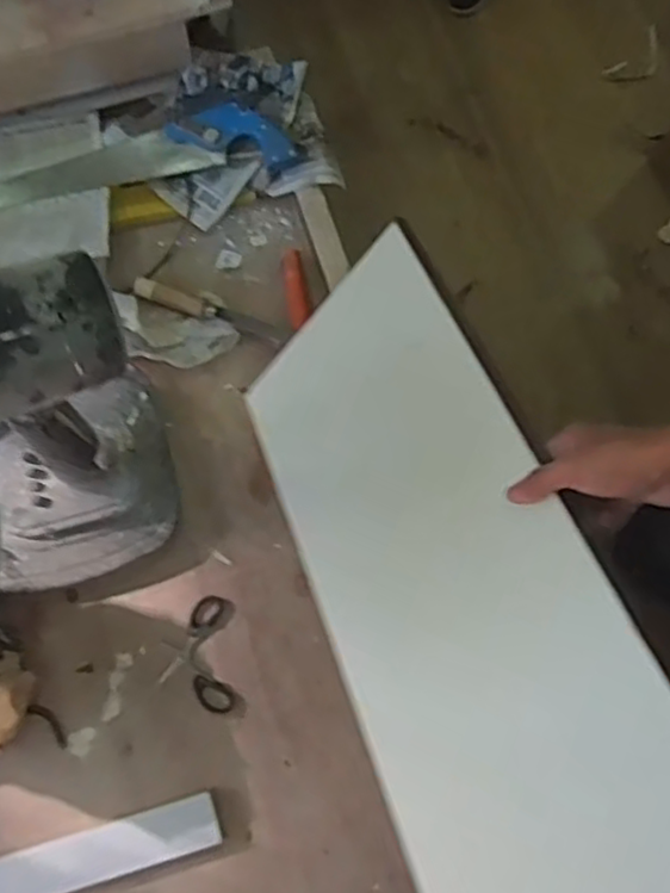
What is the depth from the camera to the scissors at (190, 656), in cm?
92.9
